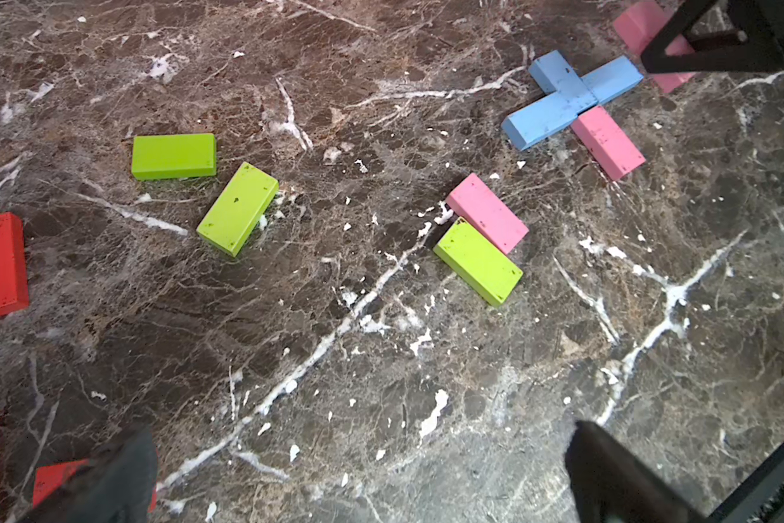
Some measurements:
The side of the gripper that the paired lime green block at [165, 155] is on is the left.
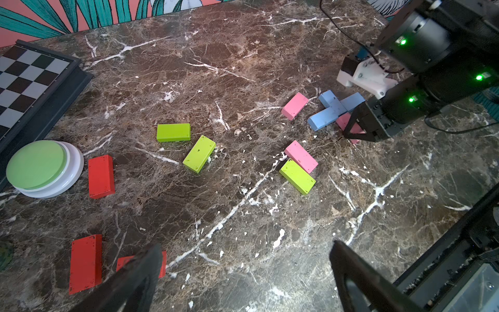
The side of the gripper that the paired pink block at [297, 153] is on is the right.
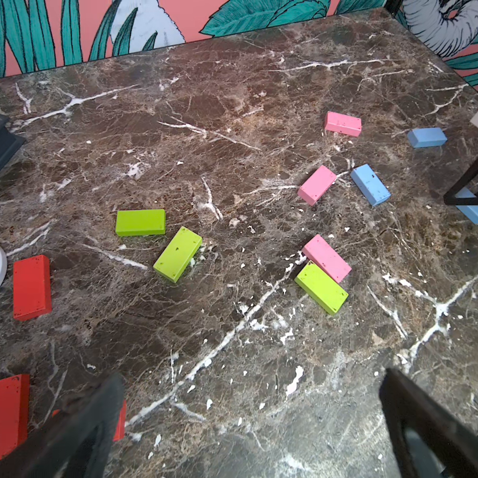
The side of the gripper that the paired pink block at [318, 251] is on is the right.
